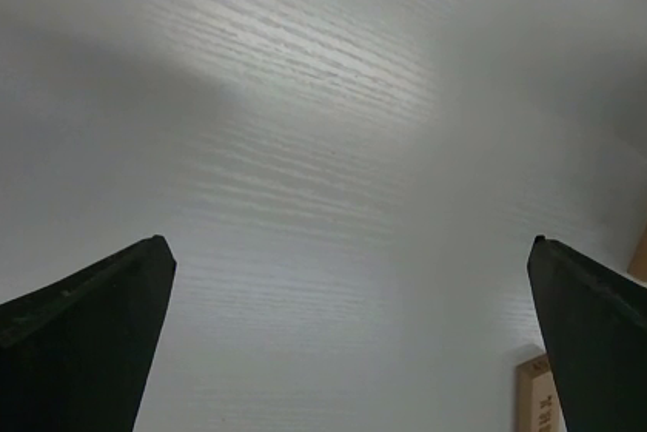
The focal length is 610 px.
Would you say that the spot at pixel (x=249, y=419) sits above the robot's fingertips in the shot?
No.
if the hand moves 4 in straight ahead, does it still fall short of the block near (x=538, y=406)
No.
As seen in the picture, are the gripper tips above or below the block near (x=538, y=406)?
Above.
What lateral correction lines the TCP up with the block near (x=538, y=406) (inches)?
Right 4.4 in.
